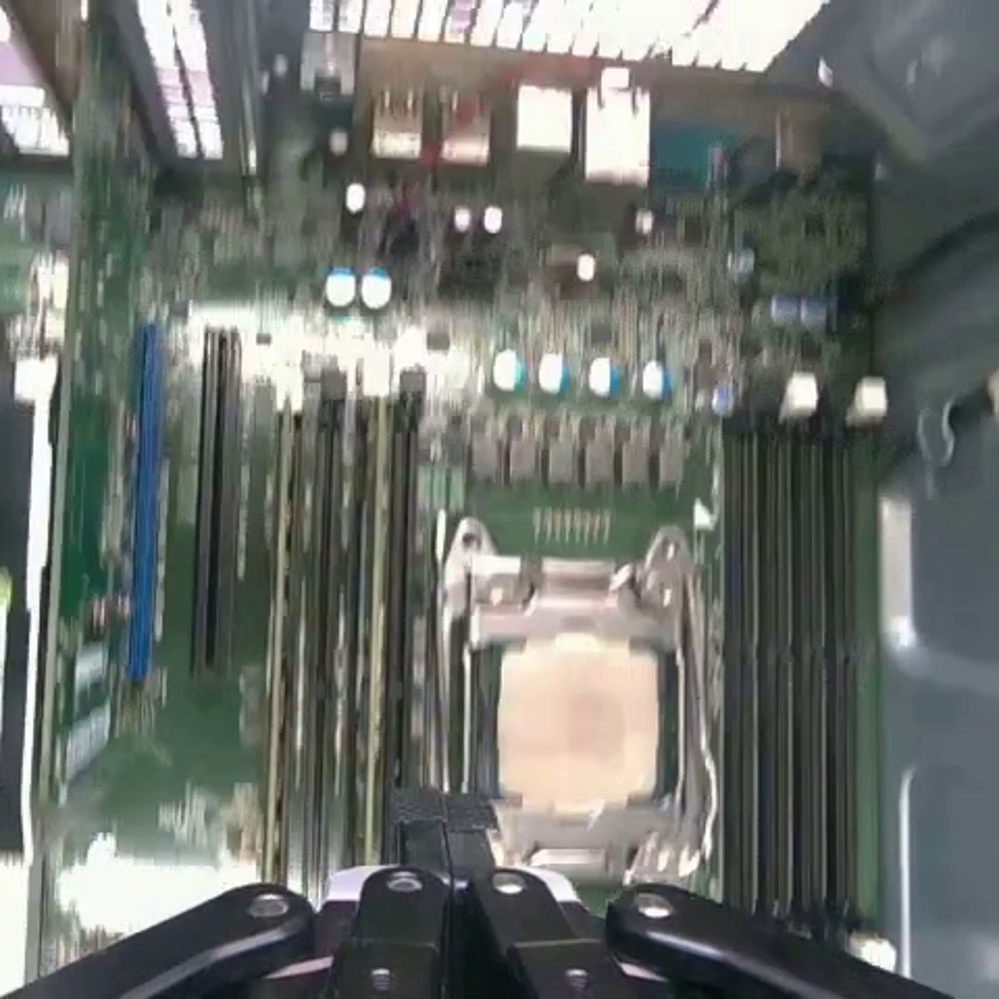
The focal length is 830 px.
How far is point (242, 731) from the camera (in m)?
0.213
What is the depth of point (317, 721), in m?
0.213
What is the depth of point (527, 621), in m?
0.217
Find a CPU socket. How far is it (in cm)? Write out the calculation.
Position in the image: (571, 677)
Edges: (433, 700), (706, 700)
Size in pixels = 706 − 433 = 273 px
Actual size ≈ 7.5 cm
Distance from the camera = focal length × actual size ÷ size in pixels = 830 × 7.5 ÷ 273 = 22.8 cm
